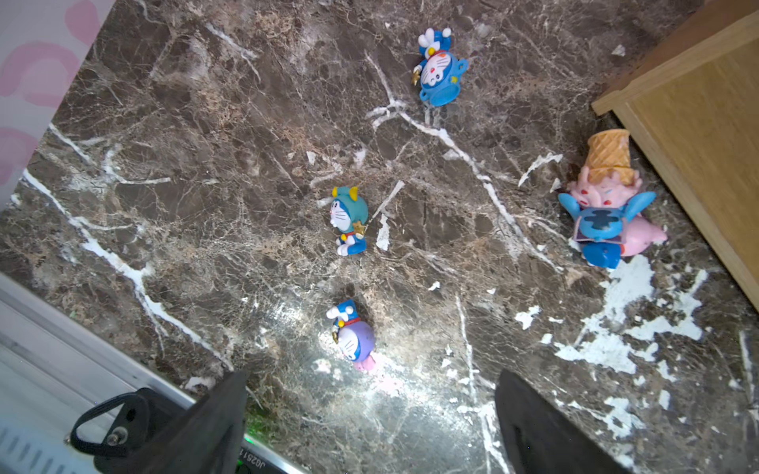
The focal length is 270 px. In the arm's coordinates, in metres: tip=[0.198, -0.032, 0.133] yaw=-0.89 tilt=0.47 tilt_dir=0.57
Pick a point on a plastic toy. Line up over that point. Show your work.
Plastic toy: at (441, 70)
Going straight down, the gripper lands at: (362, 299)
Gap right in the image ≈ 0.055 m
Gap up in the image ≈ 0.160 m
Image right, in the arm's axes = (cos(yaw), sin(yaw)) = (cos(-0.89), sin(-0.89)) = (0.629, -0.777)
Image up, in the arm's axes = (-sin(yaw), cos(yaw)) = (0.777, 0.629)
Move = gap right · image right + gap up · image up = 0.055 · (0.629, -0.777) + 0.160 · (0.777, 0.629) = (0.159, 0.058) m
New position = tip + move = (0.198, -0.032) + (0.159, 0.058) = (0.357, 0.026) m
Length of the move = √(0.159² + 0.058²) = 0.169 m
Lined up to begin with (within 0.02 m)? 0.169 ≥ 0.02, so no
